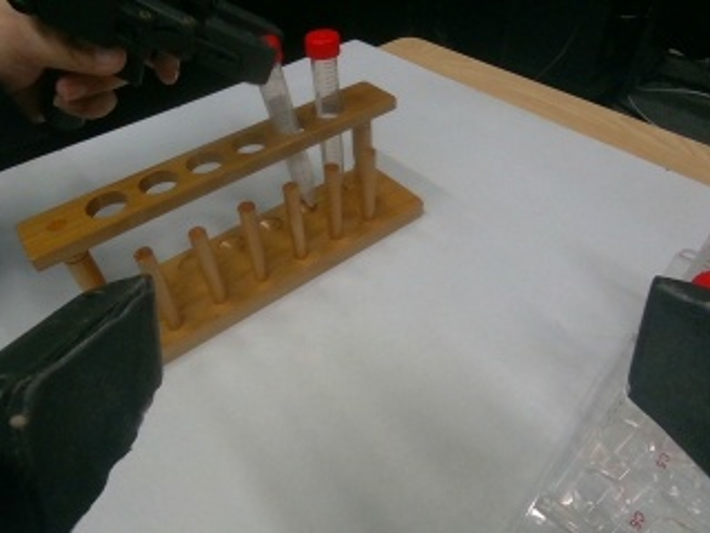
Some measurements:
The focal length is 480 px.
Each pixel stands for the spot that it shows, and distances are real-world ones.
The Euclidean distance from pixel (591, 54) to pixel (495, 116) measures 123.6 cm.
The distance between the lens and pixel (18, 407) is 5.3 cm.
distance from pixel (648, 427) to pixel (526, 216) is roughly 21.4 cm
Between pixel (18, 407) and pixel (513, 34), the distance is 162.9 cm.
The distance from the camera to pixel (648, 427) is 17.8 cm.
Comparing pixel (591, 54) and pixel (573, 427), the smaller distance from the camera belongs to pixel (573, 427).
